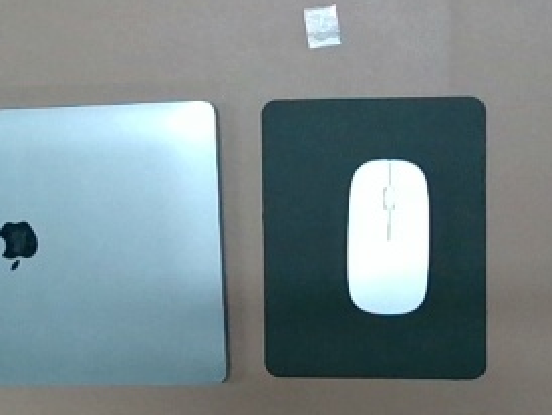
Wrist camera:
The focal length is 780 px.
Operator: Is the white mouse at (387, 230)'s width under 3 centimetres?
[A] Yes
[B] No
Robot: [B] No
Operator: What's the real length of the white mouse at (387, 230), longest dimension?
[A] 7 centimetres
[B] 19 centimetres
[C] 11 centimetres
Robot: [C] 11 centimetres
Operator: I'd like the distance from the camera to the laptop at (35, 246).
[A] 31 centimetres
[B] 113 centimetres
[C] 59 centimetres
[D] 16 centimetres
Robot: [C] 59 centimetres
